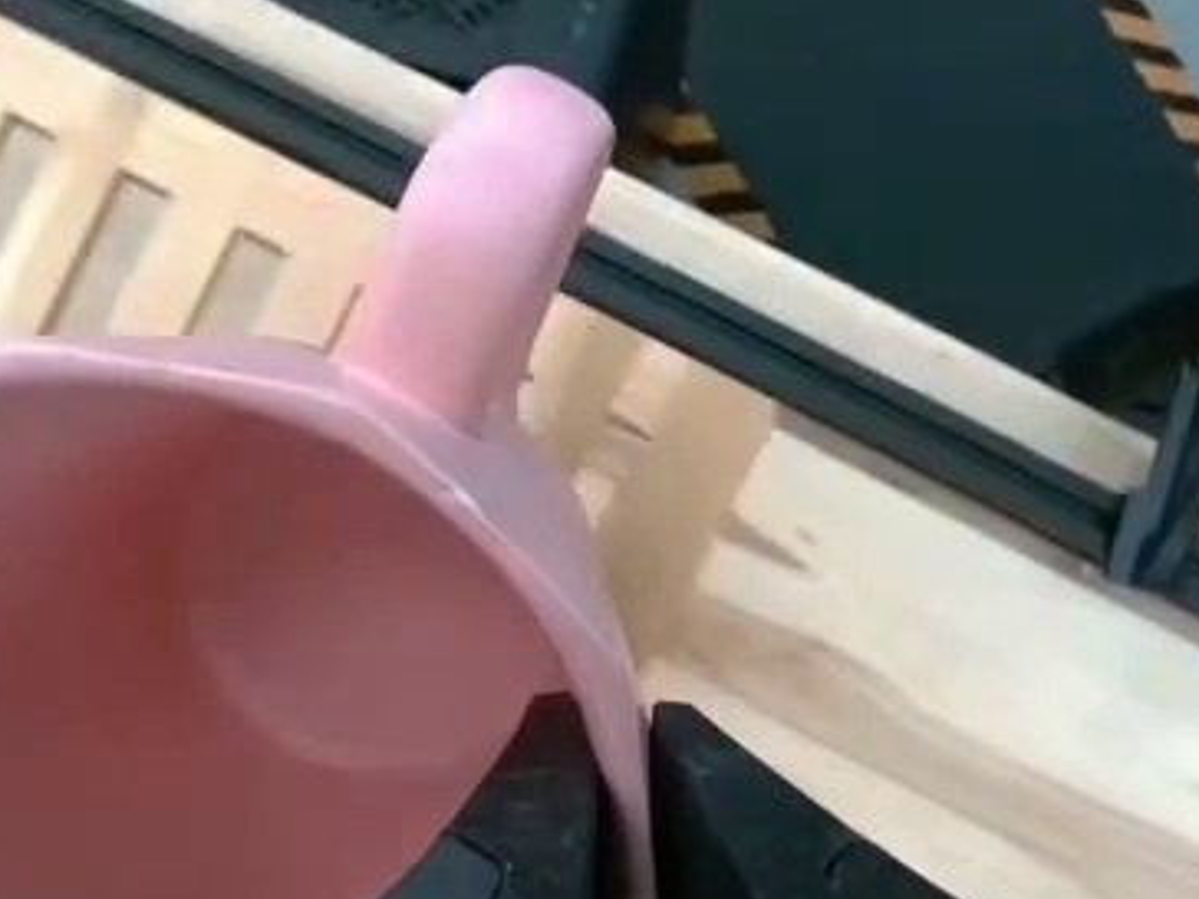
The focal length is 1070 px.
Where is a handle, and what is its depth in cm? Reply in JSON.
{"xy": [436, 340], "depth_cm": 10.7}
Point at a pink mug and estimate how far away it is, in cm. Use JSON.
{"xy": [146, 614], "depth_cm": 15.1}
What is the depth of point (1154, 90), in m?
1.17
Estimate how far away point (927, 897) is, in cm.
6.6
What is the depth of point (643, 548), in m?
0.21
